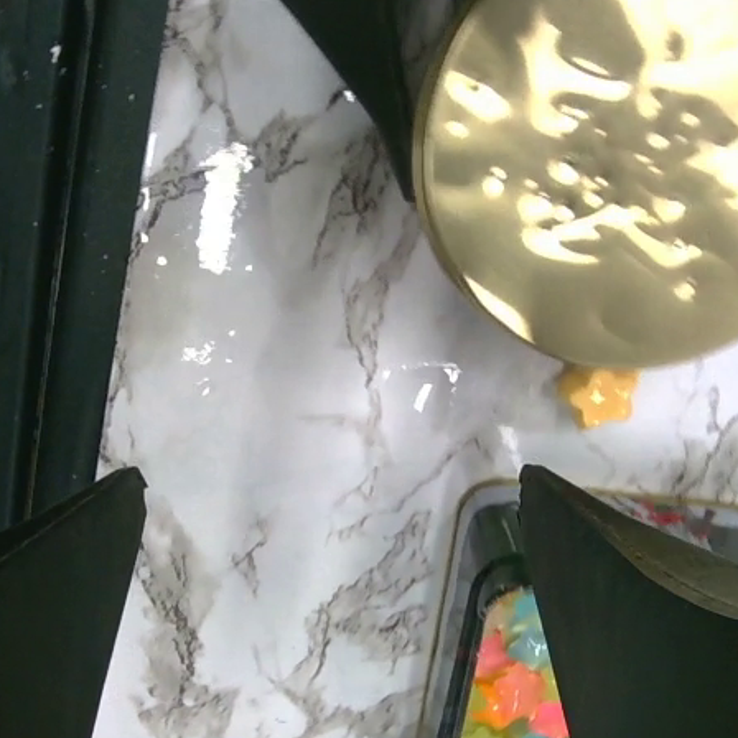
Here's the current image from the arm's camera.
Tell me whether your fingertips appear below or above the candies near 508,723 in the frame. above
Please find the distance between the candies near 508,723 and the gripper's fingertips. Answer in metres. 0.160 m
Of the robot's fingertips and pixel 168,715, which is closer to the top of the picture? the robot's fingertips
